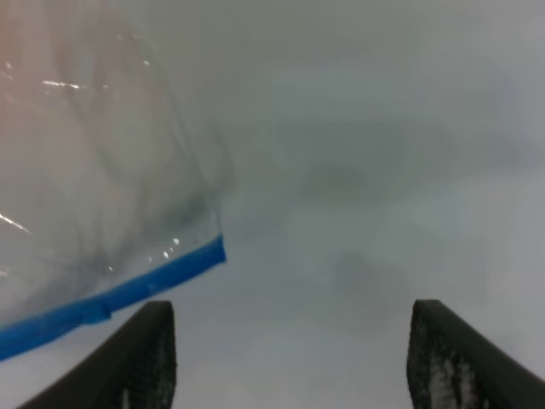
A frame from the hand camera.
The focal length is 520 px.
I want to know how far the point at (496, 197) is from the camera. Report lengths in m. Approximately 0.177 m
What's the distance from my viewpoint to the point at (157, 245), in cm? Approximately 21.8 cm
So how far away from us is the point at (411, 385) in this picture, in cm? Approximately 11.7 cm
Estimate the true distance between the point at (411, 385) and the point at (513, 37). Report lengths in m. Approximately 0.122 m
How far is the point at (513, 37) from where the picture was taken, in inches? Approximately 6.9 in
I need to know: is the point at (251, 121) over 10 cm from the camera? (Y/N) Y
